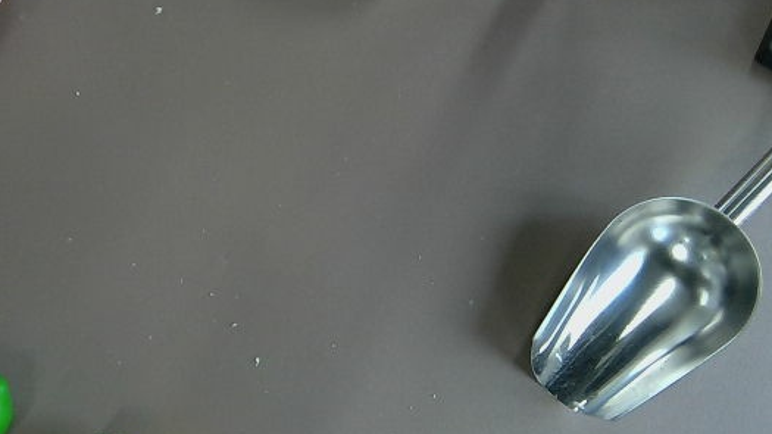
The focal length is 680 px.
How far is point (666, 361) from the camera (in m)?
0.406
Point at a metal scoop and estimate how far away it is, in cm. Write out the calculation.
Position in the image: (663, 290)
Endpoints: (649, 201), (739, 330)
Size in pixels = sqrt((739 - 649)^2 + (330 - 201)^2) = 157 px
Physical size ≈ 9.0 cm
Distance = focal length * physical size / size in pixels = 680 * 9.0 / 157 = 39.0 cm
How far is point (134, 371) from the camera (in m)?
0.428
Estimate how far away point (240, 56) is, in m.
0.481
